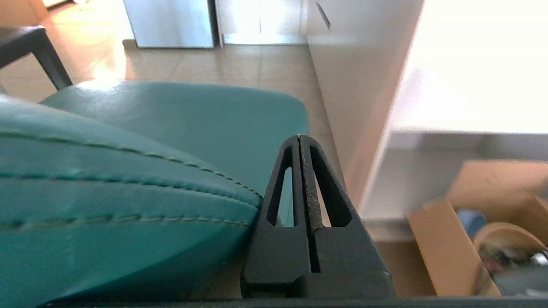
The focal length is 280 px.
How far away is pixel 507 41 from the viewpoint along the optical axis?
485 millimetres

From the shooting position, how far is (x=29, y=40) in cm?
61.7
